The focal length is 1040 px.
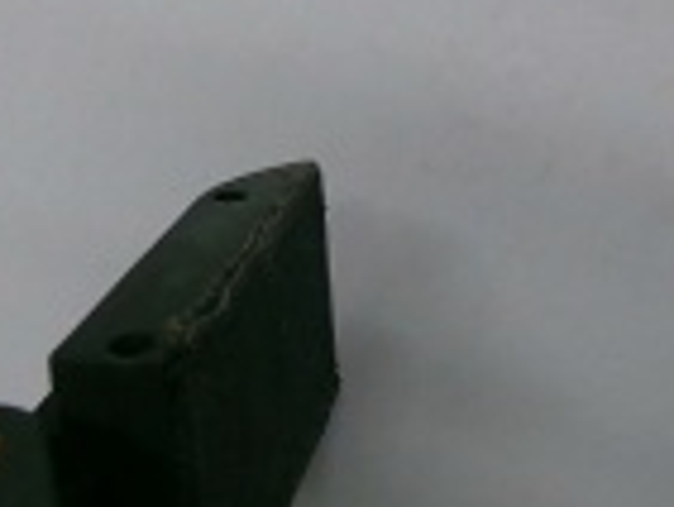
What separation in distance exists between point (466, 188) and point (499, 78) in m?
0.016

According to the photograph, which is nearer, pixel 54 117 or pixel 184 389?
pixel 184 389

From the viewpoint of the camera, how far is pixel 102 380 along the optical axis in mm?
68

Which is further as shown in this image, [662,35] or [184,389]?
[662,35]

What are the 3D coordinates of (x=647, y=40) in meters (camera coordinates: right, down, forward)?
(0.038, -0.026, 0.124)

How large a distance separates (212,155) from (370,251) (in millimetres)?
23

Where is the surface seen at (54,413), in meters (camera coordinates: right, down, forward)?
(-0.018, 0.010, 0.073)

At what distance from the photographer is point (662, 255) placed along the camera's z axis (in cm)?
11.1

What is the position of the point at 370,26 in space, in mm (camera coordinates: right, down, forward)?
(5, -28, 131)

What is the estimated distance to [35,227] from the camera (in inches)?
4.94

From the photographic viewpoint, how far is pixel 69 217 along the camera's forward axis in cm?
12.5

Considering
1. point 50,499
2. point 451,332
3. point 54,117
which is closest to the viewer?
point 50,499

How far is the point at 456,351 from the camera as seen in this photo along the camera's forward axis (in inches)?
4.35

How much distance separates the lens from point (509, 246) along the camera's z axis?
0.376ft

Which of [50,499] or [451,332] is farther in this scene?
[451,332]

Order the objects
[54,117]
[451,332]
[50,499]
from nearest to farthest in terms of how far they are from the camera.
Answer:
1. [50,499]
2. [451,332]
3. [54,117]

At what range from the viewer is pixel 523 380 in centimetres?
10.8

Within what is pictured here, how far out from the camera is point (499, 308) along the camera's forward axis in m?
0.112

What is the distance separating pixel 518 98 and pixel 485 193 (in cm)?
1.4

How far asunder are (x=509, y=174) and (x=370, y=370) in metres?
0.028

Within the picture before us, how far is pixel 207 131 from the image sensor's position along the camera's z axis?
0.420 feet

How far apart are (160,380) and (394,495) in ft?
0.145
